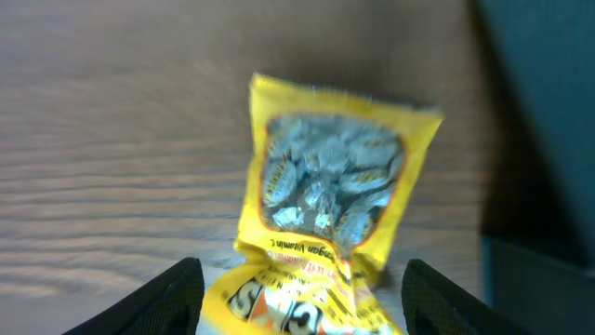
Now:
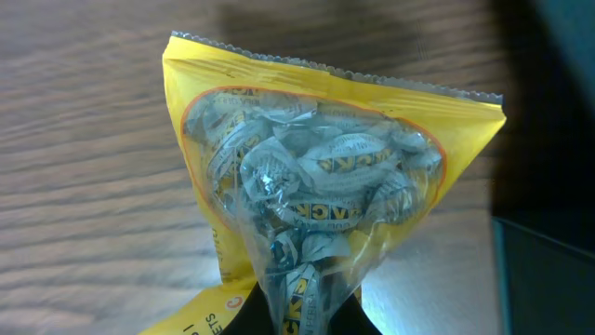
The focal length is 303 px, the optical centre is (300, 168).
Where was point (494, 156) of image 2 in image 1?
[484, 188]
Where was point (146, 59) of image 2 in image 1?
[218, 83]
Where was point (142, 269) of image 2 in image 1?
[193, 247]
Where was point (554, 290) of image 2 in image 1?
[522, 291]
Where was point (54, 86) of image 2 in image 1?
[149, 97]
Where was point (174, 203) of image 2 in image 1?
[226, 196]
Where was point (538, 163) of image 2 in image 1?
[521, 196]
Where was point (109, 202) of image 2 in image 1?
[175, 190]
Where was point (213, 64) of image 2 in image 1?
[279, 94]
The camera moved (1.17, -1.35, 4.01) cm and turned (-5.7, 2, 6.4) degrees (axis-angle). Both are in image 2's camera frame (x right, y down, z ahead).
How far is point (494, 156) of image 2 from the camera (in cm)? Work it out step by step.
Same point in image 1: (484, 188)
Lens distortion: small
Corrected for the turn = (484, 188) rotated by (5.7, -2, -6.4) degrees = (470, 138)
Shift in x = 470 - 494 = -24 px
Pixels from centre = 470 - 300 = 170 px
Depth = (focal length · move right - pixels from centre · move ahead) / shift = (303 · 1.17 - 170 · 4.01) / (-24) = (354.51 - 681.7) / (-24) = -327.19 / (-24) = 13.6 cm
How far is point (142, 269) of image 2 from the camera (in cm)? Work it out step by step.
Same point in image 1: (193, 247)
Lens distortion: small
Corrected for the turn = (193, 247) rotated by (5.7, -2, -6.4) degrees = (191, 228)
Shift in x = 191 - 142 = 49 px
Pixels from centre = 191 - 300 = -109 px
Depth = (focal length · move right - pixels from centre · move ahead) / shift = (303 · 1.17 - (-109) · 4.01) / 49 = (354.51 - (-437.09)) / 49 = 791.6 / 49 = 16.2 cm
